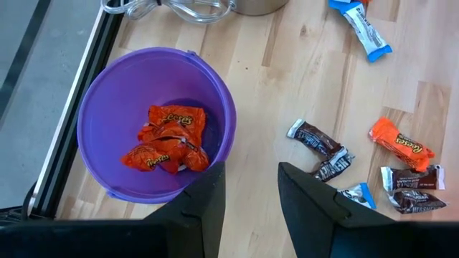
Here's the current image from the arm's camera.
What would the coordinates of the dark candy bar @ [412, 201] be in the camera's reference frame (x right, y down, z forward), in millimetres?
(223, 87, 283)
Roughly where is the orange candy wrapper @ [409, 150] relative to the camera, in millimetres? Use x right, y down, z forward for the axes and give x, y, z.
(223, 24, 289)
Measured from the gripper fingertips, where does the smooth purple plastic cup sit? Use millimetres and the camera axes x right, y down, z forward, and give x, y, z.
(-92, -83, 161)
